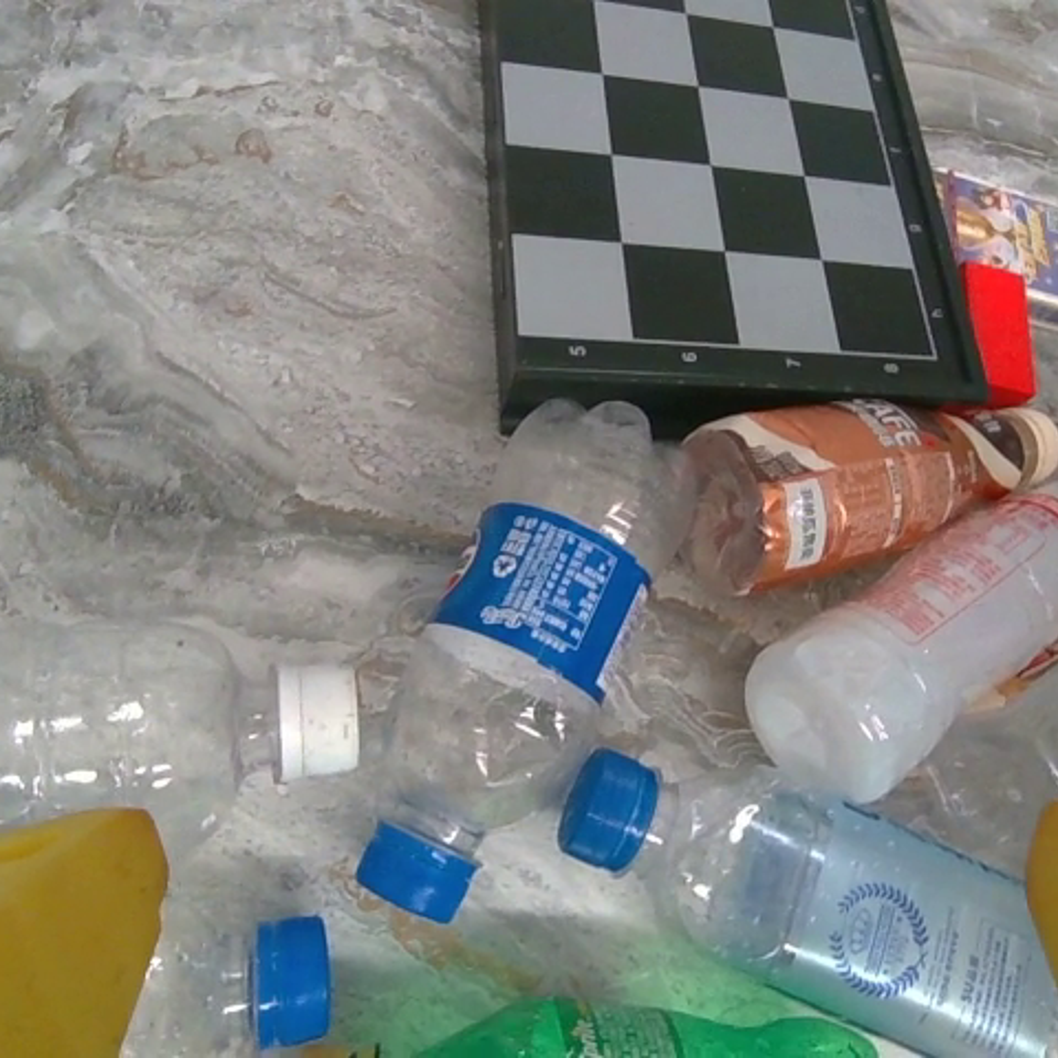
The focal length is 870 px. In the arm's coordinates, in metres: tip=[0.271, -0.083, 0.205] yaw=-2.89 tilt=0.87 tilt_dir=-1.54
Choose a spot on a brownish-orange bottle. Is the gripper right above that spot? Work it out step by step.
Brownish-orange bottle: pixel (816, 490)
Spot straight below the gripper: (446, 873)
Offset right in the image ≈ 0.104 m
Offset up in the image ≈ 0.111 m
Image right, in the arm's axes = (cos(yaw), sin(yaw)) = (cos(-2.89), sin(-2.89)) = (-0.969, -0.249)
Image up, in the arm's axes = (-sin(yaw), cos(yaw)) = (0.249, -0.969)
Move = offset right · image right + offset up · image up = 0.104 · (-0.969, -0.249) + 0.111 · (0.249, -0.969) = (-0.073, -0.133) m
New position = tip + move = (0.271, -0.083) + (-0.073, -0.133) = (0.198, -0.216) m
Distance to move = √((-0.073)² + (-0.133)²) = 0.152 m
Lined up (within 0.02 m)? 0.152 ≥ 0.02, so no
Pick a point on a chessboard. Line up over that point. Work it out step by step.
Chessboard: pixel (717, 230)
Spot straight below the gripper: (446, 873)
Offset right in the image ≈ 0.085 m
Offset up in the image ≈ 0.224 m
Image right, in the arm's axes = (cos(yaw), sin(yaw)) = (cos(-2.89), sin(-2.89)) = (-0.969, -0.249)
Image up, in the arm's axes = (-sin(yaw), cos(yaw)) = (0.249, -0.969)
Move = offset right · image right + offset up · image up = 0.085 · (-0.969, -0.249) + 0.224 · (0.249, -0.969) = (-0.027, -0.238) m
New position = tip + move = (0.271, -0.083) + (-0.027, -0.238) = (0.244, -0.321) m
Distance to move = √((-0.027)² + (-0.238)²) = 0.240 m
Lined up to begin with (within 0.02 m)? 0.240 ≥ 0.02, so no
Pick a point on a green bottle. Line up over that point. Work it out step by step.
Green bottle: pixel (536, 1026)
Spot straight below the gripper: (446, 873)
Offset right in the image ≈ 0.025 m
Offset up in the image ≈ -0.036 m
Image right, in the arm's axes = (cos(yaw), sin(yaw)) = (cos(-2.89), sin(-2.89)) = (-0.969, -0.249)
Image up, in the arm's axes = (-sin(yaw), cos(yaw)) = (0.249, -0.969)
Move = offset right · image right + offset up · image up = 0.025 · (-0.969, -0.249) + (-0.036) · (0.249, -0.969) = (-0.033, 0.029) m
New position = tip + move = (0.271, -0.083) + (-0.033, 0.029) = (0.238, -0.054) m
Distance to move = √((-0.033)² + 0.029²) = 0.044 m
Lined up to begin with (within 0.02 m)? 0.044 ≥ 0.02, so no
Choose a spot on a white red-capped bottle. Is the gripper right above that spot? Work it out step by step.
White red-capped bottle: pixel (856, 695)
Spot straight below the gripper: (446, 873)
Offset right in the image ≈ 0.112 m
Offset up in the image ≈ 0.049 m
Image right, in the arm's axes = (cos(yaw), sin(yaw)) = (cos(-2.89), sin(-2.89)) = (-0.969, -0.249)
Image up, in the arm's axes = (-sin(yaw), cos(yaw)) = (0.249, -0.969)
Move = offset right · image right + offset up · image up = 0.112 · (-0.969, -0.249) + 0.049 · (0.249, -0.969) = (-0.096, -0.075) m
New position = tip + move = (0.271, -0.083) + (-0.096, -0.075) = (0.175, -0.158) m
Distance to move = √((-0.096)² + (-0.075)²) = 0.122 m
Lined up (within 0.02 m)? 0.122 ≥ 0.02, so no
